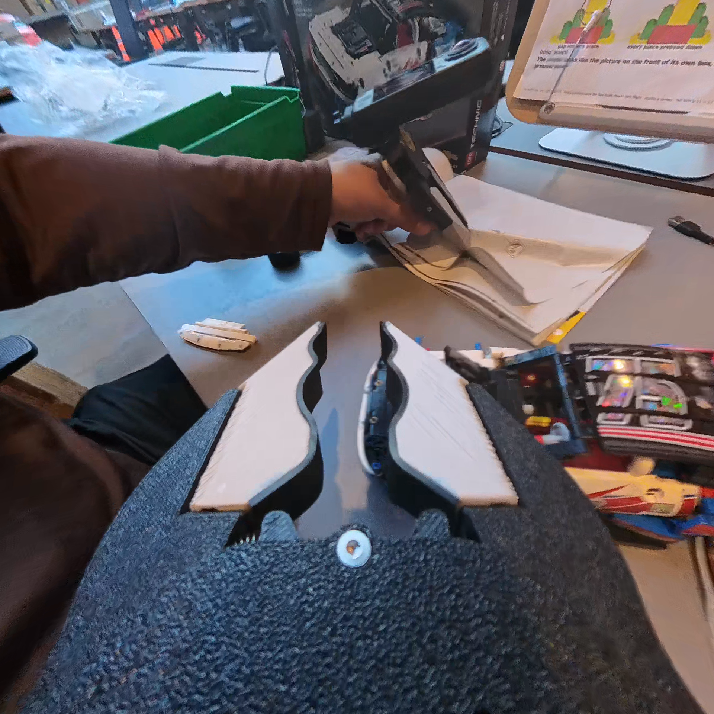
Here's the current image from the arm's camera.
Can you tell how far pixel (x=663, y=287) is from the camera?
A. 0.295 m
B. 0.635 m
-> A
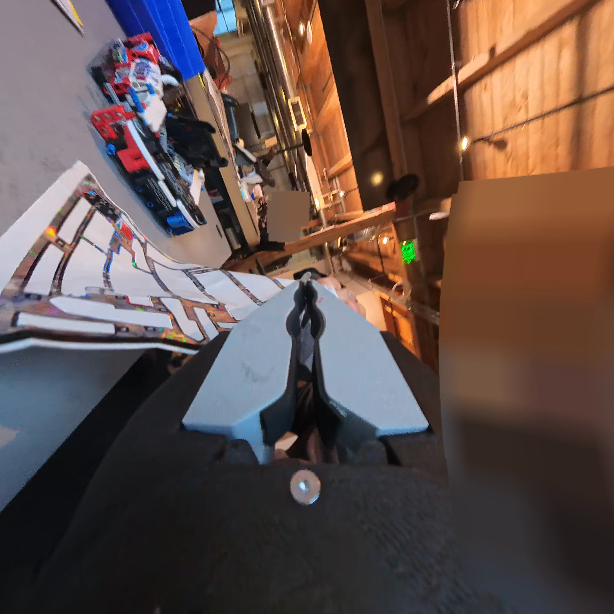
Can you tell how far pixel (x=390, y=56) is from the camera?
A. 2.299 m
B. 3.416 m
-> B
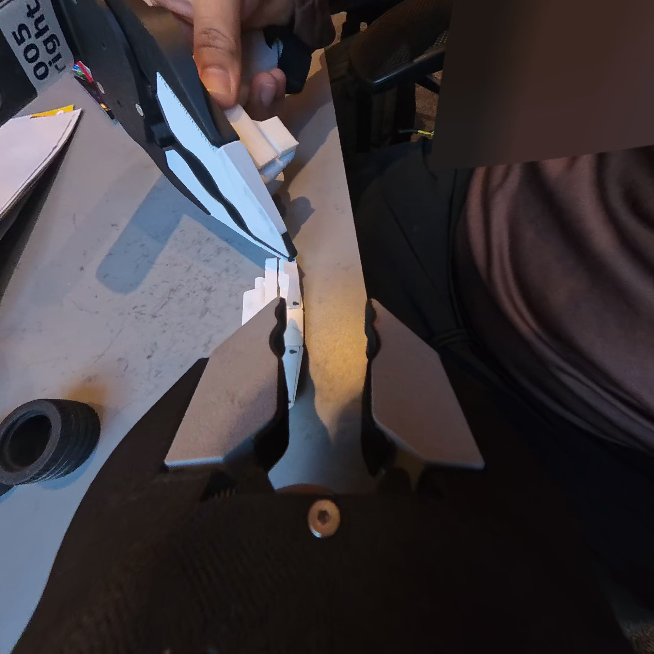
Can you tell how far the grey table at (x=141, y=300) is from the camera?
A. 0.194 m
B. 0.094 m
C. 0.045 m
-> A
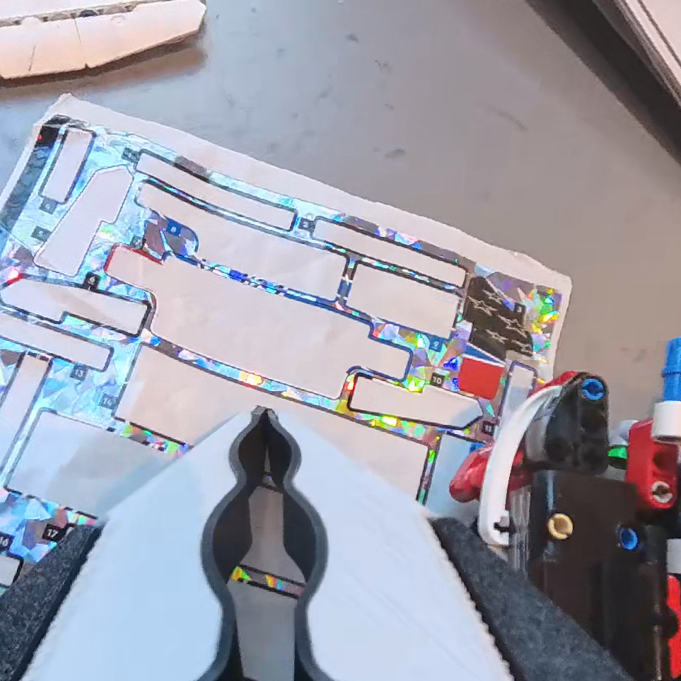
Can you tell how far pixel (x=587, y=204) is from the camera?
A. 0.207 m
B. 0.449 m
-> A
